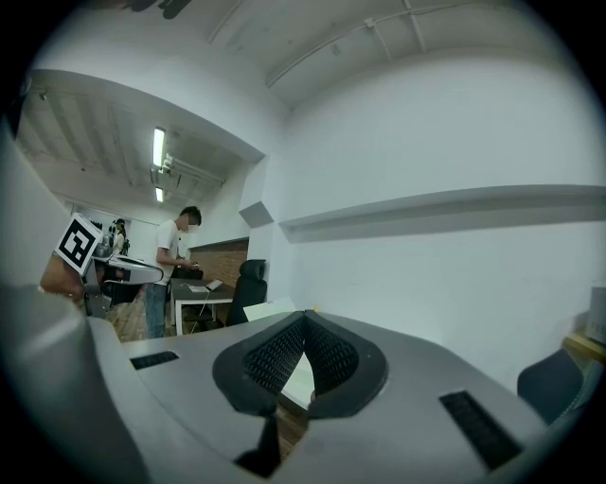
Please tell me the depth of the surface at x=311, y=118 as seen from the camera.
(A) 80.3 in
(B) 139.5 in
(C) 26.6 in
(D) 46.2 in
D
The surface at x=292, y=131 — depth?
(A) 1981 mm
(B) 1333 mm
B
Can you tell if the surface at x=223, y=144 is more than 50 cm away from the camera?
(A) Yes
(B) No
A
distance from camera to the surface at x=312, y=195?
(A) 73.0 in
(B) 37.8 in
B
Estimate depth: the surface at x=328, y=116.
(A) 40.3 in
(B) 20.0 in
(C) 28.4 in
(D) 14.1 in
A
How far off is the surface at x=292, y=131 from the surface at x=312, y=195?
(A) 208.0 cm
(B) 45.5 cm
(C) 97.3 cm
C
